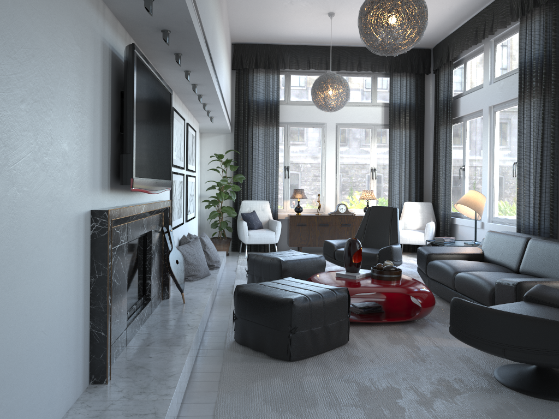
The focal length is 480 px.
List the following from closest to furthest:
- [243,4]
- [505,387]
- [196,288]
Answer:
[505,387], [196,288], [243,4]

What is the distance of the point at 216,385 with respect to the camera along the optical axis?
2491 millimetres

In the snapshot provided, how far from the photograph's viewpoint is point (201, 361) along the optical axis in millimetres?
2829

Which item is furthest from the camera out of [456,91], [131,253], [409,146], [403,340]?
[409,146]

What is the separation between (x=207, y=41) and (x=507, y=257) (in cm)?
314

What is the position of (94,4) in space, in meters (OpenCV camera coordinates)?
(-0.82, -0.82, 2.14)

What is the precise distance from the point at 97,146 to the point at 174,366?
43.7 inches

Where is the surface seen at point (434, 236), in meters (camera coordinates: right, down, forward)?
(2.38, 0.71, 7.42)

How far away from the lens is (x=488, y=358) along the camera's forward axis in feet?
9.53

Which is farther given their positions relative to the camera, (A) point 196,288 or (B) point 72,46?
(A) point 196,288

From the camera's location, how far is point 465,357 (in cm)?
291

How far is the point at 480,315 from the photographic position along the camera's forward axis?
242 centimetres

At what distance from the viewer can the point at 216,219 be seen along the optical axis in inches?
305

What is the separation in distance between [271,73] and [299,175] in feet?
5.55

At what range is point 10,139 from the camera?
1400mm

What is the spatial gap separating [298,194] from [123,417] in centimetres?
567

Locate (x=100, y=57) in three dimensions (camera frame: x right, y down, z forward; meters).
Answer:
(-0.83, -0.61, 2.23)

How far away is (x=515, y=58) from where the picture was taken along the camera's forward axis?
223 inches

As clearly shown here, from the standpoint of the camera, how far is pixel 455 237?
7.13m

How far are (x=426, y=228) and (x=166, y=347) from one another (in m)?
5.22

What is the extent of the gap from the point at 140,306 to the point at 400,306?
2.17m

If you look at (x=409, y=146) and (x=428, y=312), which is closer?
(x=428, y=312)

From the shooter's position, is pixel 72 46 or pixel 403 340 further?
pixel 403 340
